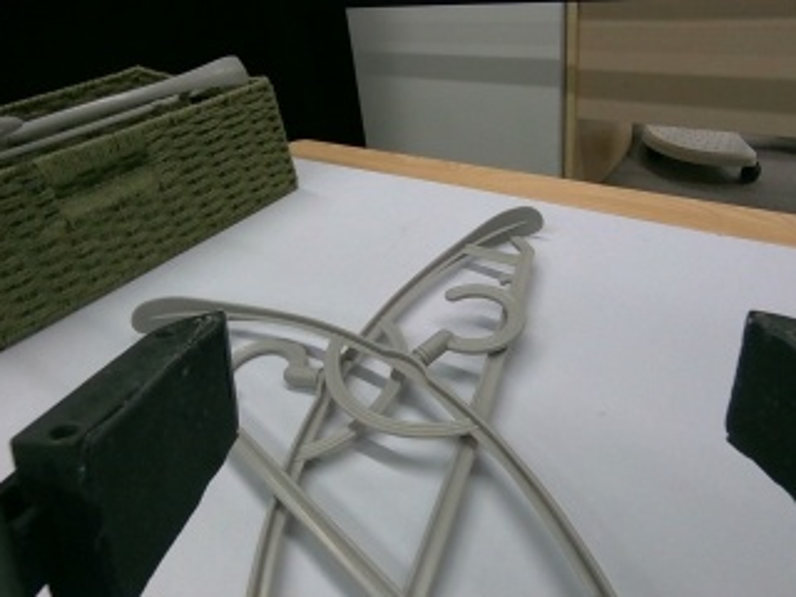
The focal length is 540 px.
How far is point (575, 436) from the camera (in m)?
0.282
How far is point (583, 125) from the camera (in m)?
1.532
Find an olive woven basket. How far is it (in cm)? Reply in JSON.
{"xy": [36, 235], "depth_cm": 40.1}
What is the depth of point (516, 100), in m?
1.521
